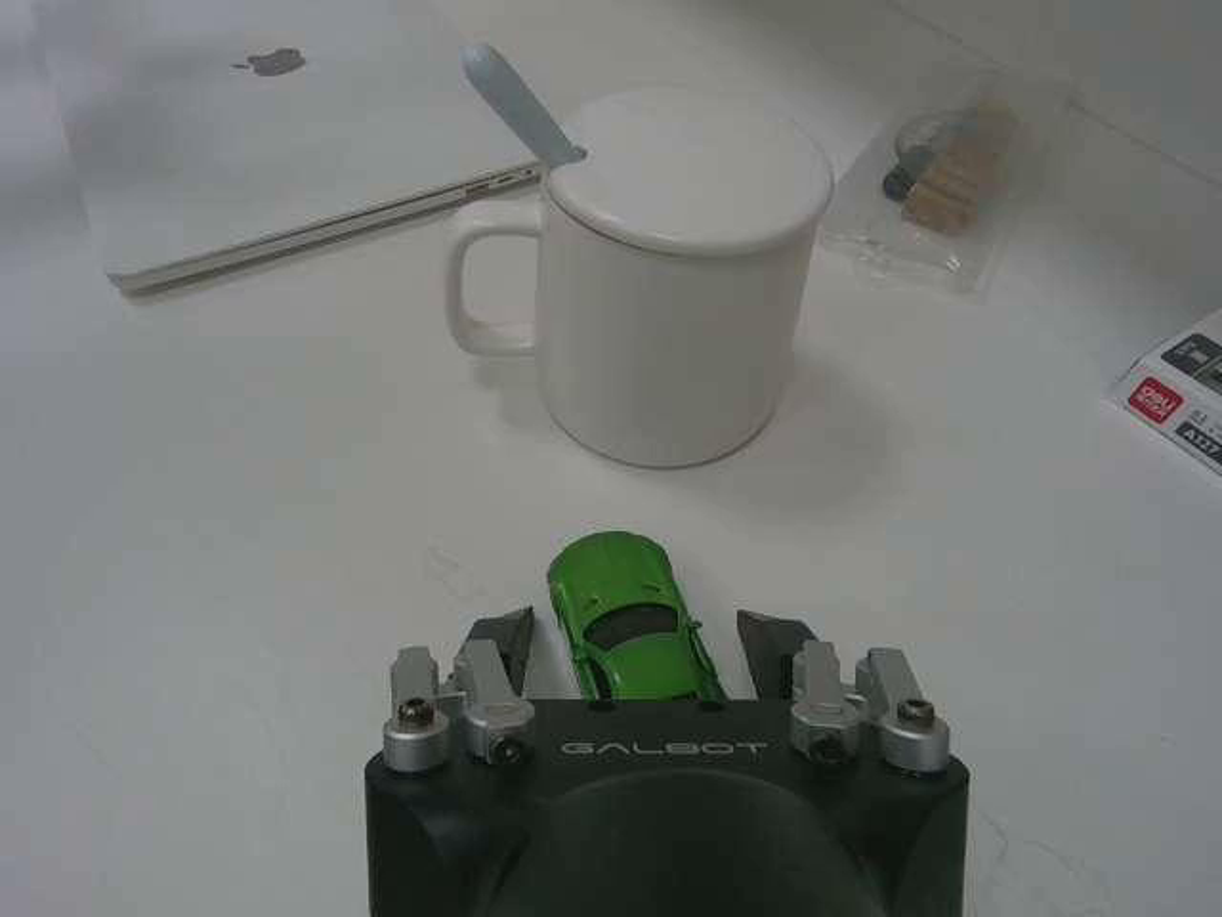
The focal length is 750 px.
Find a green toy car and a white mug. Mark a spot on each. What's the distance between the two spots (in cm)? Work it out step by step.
Green toy car: at (631, 629), depth ≈ 20.9 cm
White mug: at (676, 237), depth ≈ 19.6 cm
Offset in the image plane ≈ 10.6 cm
Depth offset = 20.9 - 19.6 = 1.3 cm
Total distance = √(offset in the image plane² + depth offset²) = √(10.6² + 1.3²) = 10.7 cm
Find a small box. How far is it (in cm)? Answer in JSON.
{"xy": [1173, 386], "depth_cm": 27.5}
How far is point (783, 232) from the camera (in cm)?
20.2
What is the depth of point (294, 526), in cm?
24.9
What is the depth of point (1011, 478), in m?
0.271
